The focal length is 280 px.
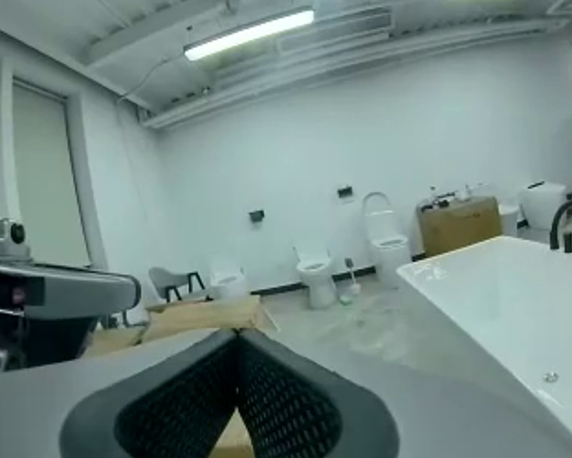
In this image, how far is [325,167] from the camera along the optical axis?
3359 mm

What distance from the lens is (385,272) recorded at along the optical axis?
2.865m

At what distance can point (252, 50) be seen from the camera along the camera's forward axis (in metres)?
2.710

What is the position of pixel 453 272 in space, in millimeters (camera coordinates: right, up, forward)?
(984, -268, 1561)

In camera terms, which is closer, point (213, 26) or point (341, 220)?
point (213, 26)

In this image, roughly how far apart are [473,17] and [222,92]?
3.542m

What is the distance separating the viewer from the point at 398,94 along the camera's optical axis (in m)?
3.203

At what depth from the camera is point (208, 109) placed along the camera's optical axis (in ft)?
10.672

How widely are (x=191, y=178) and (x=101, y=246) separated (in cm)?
170.4

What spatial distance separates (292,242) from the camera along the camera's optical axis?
11.392 ft

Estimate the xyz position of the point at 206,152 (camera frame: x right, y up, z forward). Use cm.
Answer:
(-103.8, 99.7, 344.3)

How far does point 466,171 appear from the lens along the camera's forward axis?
3229mm

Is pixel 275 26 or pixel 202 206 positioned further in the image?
pixel 202 206

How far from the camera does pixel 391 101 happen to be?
321.8cm

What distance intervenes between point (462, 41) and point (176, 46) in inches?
138.60

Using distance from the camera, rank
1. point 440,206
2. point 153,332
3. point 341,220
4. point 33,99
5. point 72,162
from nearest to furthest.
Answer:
point 153,332, point 33,99, point 72,162, point 440,206, point 341,220

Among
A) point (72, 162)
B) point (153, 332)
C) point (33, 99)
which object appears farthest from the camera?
point (72, 162)

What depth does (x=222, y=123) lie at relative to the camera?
11.136 feet

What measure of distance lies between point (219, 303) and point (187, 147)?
2681 mm

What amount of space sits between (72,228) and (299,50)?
9.178ft

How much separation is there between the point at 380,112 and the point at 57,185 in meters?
3.564

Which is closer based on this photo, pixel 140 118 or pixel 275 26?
pixel 275 26

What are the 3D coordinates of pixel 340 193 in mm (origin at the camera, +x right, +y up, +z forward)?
(661, 424, 3364)
